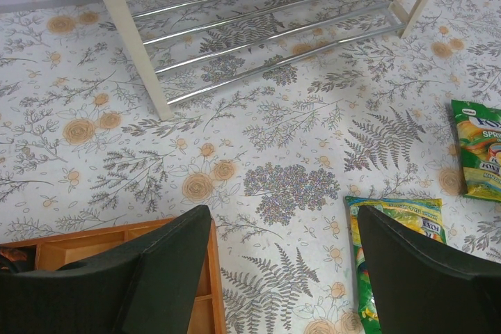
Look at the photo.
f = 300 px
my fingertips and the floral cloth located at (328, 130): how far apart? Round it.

32 centimeters

